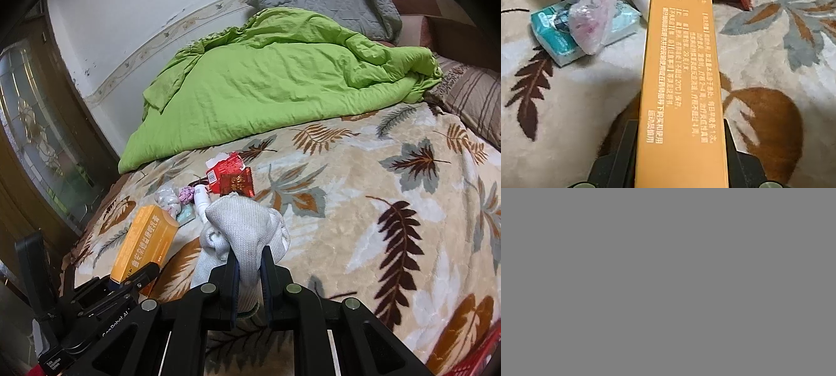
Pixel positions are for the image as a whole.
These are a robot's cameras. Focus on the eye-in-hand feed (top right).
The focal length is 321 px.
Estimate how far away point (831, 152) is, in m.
0.180
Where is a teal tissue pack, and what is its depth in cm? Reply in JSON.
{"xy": [555, 28], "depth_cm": 23.0}
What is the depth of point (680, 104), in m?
0.091
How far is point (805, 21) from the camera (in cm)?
28.9
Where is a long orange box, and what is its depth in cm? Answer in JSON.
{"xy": [680, 75], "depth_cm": 9.8}
